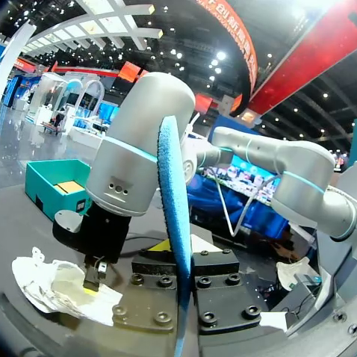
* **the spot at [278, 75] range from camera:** 306 cm
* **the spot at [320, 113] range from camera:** 347 cm
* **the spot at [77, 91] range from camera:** 391 cm
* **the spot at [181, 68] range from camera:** 534 cm
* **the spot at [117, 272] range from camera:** 41 cm
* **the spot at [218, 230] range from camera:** 275 cm
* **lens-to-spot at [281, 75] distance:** 298 cm
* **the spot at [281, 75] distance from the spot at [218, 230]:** 437 cm
